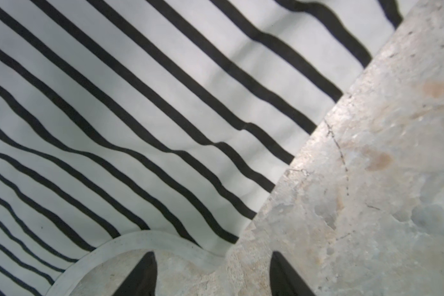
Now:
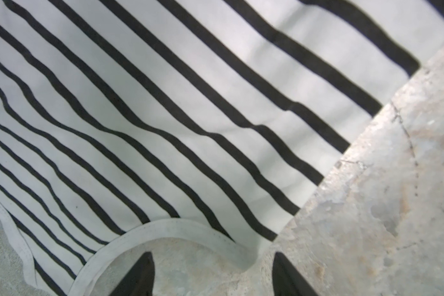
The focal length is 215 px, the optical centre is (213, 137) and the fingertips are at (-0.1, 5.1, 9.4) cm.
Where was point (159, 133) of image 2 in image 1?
[126, 152]
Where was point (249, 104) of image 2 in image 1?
[209, 125]
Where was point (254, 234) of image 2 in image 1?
[218, 238]
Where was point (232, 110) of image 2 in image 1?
[194, 130]
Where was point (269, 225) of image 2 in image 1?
[231, 229]
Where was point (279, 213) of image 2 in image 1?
[239, 218]
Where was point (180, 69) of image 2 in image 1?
[144, 92]
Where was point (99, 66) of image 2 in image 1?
[62, 89]
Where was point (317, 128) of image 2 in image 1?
[267, 144]
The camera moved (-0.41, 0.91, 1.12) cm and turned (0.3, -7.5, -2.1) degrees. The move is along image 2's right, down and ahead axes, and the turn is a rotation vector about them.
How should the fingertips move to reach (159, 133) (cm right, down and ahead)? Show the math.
Match in image 1: (126, 152)
Lens distortion: small, but non-square pixels can throw off triangulation
Depth by eye ≈ 12.2 cm
Right of the camera = (x − centre x) × depth ÷ focal length = (159 − 213) × 12.2 ÷ 215 = -3.1 cm
Down from the camera = (y − centre y) × depth ÷ focal length = (133 − 137) × 12.2 ÷ 215 = -0.2 cm
From the fingertips = (right, down, depth) − fingertips = (-3.1, -0.2, 12.2) − (-0.1, 5.1, 9.4) = (-3.0, -5.3, 2.8) cm
Would the fingertips close on that exact spot? no
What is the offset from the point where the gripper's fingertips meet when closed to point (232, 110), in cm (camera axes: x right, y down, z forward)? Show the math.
Match in image 1: (194, 130)
Lens distortion: small, but non-square pixels can throw off triangulation
Depth by eye ≈ 10.9 cm
Right of the camera = (x − centre x) × depth ÷ focal length = (232 − 213) × 10.9 ÷ 215 = 1.0 cm
Down from the camera = (y − centre y) × depth ÷ focal length = (110 − 137) × 10.9 ÷ 215 = -1.4 cm
From the fingertips = (right, down, depth) − fingertips = (1.0, -1.4, 10.9) − (-0.1, 5.1, 9.4) = (1.1, -6.5, 1.5) cm
Would the fingertips close on that exact spot? no
